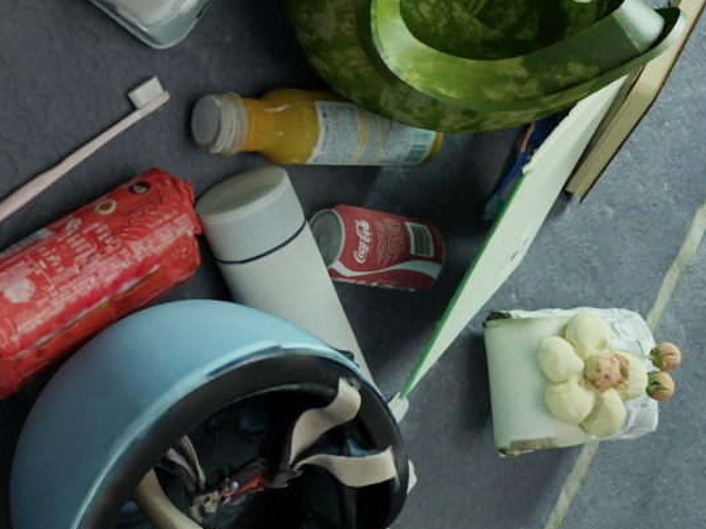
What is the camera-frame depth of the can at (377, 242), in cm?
85.6
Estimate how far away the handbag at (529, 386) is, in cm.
95.5
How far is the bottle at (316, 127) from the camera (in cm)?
82.2
